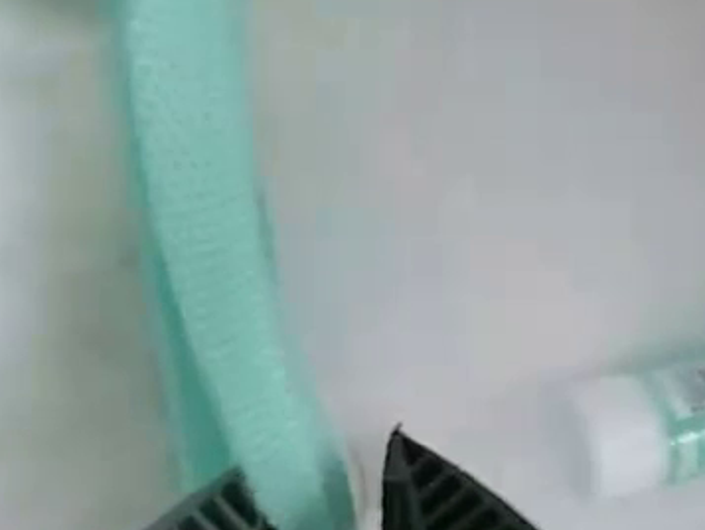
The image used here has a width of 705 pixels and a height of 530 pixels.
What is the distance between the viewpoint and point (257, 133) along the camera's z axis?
0.451 ft

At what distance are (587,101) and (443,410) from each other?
70 millimetres

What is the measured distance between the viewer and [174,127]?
0.424ft

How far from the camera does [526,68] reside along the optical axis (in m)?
0.144

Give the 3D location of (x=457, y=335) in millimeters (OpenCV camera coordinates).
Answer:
(20, 14, 172)

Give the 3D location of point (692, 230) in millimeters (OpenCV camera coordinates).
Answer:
(66, -7, 174)

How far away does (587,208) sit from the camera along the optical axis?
0.535ft

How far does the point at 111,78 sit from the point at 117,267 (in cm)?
3.2

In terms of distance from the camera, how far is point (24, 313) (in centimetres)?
14.5

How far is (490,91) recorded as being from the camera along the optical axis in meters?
0.144

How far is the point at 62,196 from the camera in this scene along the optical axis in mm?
135

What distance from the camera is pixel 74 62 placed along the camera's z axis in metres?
0.125

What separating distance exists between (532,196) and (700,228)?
39mm

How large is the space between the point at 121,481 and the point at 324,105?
0.084 metres

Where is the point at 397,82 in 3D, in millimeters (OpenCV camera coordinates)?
(7, -28, 138)

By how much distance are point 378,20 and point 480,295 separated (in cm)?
5.9

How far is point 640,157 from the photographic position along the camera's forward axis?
160 mm
